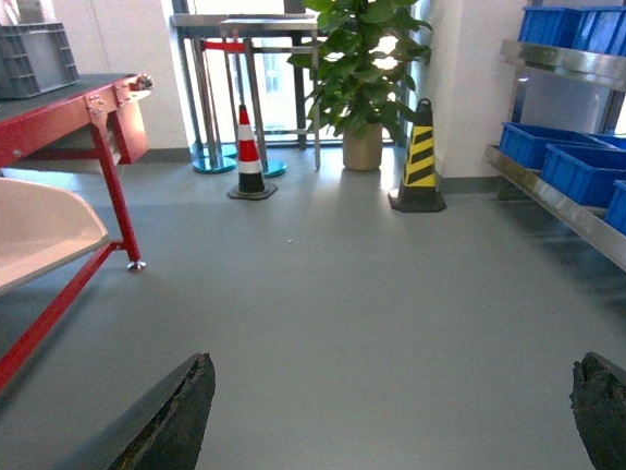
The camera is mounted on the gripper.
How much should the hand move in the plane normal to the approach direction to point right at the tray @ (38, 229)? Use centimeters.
Left 21.7cm, down 4.9cm
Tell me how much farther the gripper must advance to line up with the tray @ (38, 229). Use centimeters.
17.8cm
